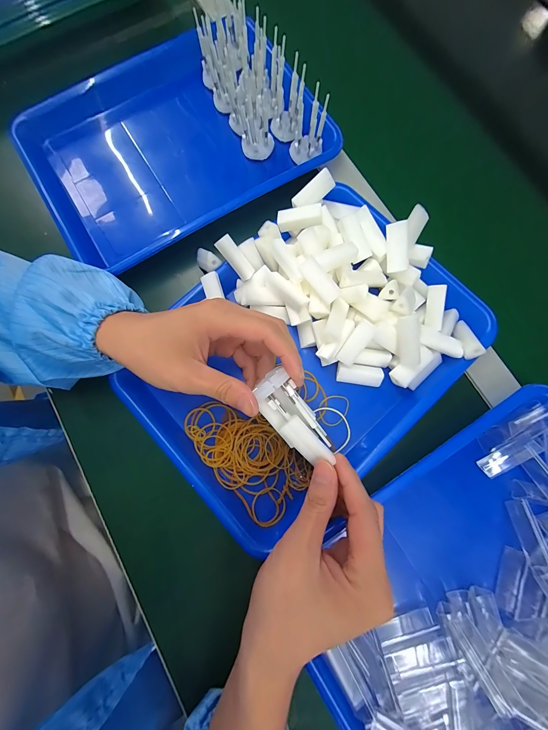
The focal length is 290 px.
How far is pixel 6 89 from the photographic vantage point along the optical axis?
1.313 ft

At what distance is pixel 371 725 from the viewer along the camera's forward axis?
222mm

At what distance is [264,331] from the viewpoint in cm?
20.1

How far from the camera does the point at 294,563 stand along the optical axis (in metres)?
0.180

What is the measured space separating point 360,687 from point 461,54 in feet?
6.765

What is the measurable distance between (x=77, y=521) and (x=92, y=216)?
38.9 centimetres

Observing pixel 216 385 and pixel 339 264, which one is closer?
pixel 216 385

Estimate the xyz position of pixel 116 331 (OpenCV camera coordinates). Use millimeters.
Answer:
(-123, -26, 225)

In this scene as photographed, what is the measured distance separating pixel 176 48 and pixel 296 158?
20.6cm

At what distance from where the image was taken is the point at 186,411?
0.982 ft

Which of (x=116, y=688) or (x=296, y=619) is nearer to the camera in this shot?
(x=296, y=619)

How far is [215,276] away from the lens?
28.9cm

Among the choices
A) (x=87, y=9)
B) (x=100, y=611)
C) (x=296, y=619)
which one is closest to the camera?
(x=296, y=619)

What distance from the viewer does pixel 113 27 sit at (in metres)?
0.401

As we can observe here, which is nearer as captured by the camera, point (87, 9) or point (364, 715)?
point (364, 715)

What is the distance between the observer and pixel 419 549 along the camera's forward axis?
11.15 inches

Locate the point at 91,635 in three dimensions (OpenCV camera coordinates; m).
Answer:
(-0.195, 0.290, 0.309)

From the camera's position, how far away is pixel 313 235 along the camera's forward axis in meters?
0.282

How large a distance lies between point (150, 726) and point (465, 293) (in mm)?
485

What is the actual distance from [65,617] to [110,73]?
60.5 cm

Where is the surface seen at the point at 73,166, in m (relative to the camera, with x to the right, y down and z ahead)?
(-0.258, -0.256, 0.372)

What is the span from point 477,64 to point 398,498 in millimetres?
1905

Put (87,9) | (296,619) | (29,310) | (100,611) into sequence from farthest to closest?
(87,9) > (100,611) > (29,310) > (296,619)
